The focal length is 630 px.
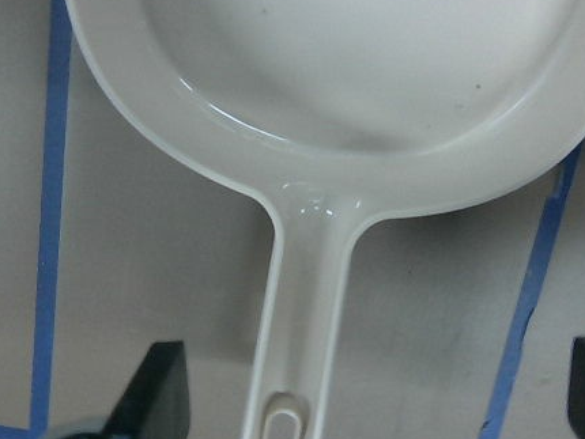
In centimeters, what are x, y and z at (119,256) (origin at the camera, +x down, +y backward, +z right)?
(1.8, -31.1, -8.4)

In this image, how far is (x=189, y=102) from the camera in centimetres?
28.3

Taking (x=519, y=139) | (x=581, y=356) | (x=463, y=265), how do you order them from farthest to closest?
(x=463, y=265) → (x=519, y=139) → (x=581, y=356)

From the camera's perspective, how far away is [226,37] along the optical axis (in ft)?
0.91

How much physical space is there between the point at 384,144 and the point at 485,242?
0.07 m

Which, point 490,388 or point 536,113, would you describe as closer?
point 536,113

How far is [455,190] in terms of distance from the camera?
0.27 meters

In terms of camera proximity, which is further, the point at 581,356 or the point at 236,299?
the point at 236,299

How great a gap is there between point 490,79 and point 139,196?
171 mm

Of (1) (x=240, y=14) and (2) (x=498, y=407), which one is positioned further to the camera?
(2) (x=498, y=407)

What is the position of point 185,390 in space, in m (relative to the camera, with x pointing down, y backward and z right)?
(0.040, -0.149, -0.025)

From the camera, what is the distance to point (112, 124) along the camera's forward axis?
0.981ft

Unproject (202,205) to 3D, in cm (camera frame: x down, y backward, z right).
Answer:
(-0.7, -30.4, -4.3)

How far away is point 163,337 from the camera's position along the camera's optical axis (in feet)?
1.04

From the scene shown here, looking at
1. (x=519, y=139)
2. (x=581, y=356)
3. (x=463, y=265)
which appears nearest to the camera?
(x=581, y=356)

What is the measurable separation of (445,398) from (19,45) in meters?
0.27

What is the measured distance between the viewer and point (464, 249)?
300mm

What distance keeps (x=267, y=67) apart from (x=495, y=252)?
5.46 inches

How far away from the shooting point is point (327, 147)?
11.23 inches

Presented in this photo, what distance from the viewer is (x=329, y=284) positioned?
0.839ft

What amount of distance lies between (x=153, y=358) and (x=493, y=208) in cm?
20.4

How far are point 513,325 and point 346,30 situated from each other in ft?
0.54

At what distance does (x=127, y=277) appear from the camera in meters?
0.31
